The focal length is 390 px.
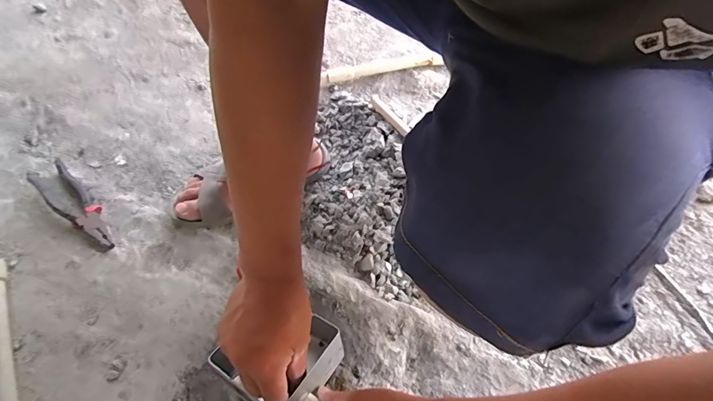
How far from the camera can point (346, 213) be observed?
59.6cm

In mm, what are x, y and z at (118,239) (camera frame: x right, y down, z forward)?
(-359, 59, 587)

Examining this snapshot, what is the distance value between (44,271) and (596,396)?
0.676 m

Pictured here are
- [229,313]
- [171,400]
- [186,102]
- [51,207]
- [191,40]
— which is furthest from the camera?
[191,40]

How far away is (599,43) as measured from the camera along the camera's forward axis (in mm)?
218

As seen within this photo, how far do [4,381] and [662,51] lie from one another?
72.7cm

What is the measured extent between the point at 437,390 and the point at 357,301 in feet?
0.484

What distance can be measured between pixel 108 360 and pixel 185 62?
23.08 inches

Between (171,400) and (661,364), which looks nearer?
(661,364)

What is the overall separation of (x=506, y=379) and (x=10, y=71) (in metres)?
1.066

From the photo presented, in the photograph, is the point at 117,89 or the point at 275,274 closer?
the point at 275,274

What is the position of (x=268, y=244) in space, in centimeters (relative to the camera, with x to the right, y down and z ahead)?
(-7.3, 3.7, 32.5)

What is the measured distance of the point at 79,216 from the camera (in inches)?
23.51

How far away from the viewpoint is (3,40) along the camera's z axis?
85.9 centimetres

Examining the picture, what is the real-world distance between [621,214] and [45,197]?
752mm

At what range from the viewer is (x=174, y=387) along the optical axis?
48.5 cm

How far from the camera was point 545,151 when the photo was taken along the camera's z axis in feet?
0.618

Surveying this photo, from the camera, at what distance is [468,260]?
7.17 inches

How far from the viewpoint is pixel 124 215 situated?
2.012ft

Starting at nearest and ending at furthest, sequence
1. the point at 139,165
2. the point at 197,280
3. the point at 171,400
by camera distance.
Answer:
the point at 171,400 < the point at 197,280 < the point at 139,165

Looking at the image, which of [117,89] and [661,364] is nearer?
[661,364]

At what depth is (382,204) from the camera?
0.603 m

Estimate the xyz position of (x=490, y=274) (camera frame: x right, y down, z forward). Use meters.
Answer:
(0.062, 0.034, 0.179)
